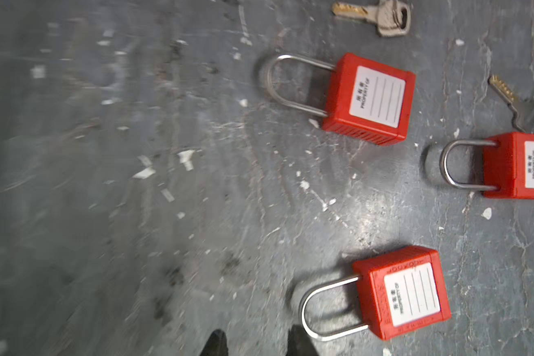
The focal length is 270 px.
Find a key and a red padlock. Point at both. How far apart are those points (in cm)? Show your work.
Key: pixel (527, 114), depth: about 19.3 cm
Red padlock: pixel (370, 90), depth: about 15.6 cm
Offset across the image: about 12.6 cm
Depth offset = 19.3 - 15.6 = 3.7 cm
Straight-line distance = sqrt(offset across the image^2 + depth offset^2) = sqrt(12.6^2 + 3.7^2) = 13.1 cm
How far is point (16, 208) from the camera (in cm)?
14.6
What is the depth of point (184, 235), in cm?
15.8
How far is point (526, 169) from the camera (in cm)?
17.0
